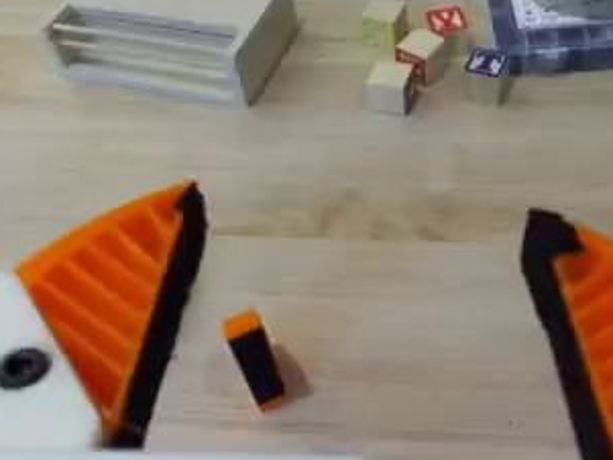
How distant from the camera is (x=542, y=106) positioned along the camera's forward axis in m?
0.560

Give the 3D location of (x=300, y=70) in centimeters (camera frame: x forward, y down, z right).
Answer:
(62.7, -13.6, -0.5)

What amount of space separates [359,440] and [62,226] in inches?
10.73

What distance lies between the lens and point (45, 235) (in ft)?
1.821

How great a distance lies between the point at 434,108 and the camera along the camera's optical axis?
1.888ft

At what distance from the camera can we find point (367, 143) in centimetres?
56.5

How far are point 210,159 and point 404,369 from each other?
0.753 ft

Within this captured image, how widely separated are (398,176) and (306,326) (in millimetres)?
136

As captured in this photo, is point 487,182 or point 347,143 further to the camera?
point 347,143

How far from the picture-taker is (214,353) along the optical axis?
47.6cm

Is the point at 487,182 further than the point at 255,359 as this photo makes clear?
Yes

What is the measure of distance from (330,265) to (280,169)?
9.7cm

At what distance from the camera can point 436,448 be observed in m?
0.419

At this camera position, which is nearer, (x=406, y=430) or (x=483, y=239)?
(x=406, y=430)

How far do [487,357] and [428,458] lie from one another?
71mm

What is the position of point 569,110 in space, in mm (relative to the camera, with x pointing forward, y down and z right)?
(554, -91, 201)

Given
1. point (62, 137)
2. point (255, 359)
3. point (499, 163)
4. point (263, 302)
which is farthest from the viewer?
point (62, 137)

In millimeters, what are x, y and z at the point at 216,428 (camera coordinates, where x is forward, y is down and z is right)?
(446, 114, -51)

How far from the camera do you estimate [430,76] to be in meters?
0.587

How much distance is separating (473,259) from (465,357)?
7.0cm

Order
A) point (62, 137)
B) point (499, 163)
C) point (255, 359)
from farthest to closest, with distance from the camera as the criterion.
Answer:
1. point (62, 137)
2. point (499, 163)
3. point (255, 359)

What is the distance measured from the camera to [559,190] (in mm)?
511

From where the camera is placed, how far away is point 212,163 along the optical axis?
574mm
